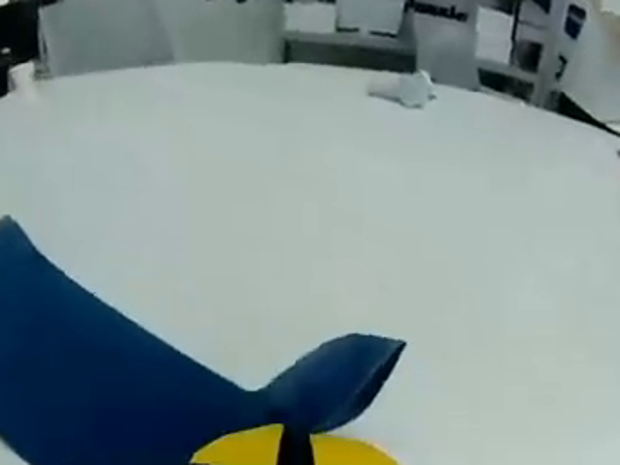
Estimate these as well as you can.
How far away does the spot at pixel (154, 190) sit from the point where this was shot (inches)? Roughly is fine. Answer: About 15 in from the camera.
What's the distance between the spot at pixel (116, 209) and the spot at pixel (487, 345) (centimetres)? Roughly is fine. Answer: They're about 36 cm apart.
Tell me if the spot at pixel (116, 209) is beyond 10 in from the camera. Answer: Yes.
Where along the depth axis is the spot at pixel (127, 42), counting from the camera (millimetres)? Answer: It's 1099 mm away.
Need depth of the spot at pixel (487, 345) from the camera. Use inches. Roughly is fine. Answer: Roughly 10 in from the viewpoint.
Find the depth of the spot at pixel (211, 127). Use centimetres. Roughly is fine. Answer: Maybe 54 cm.
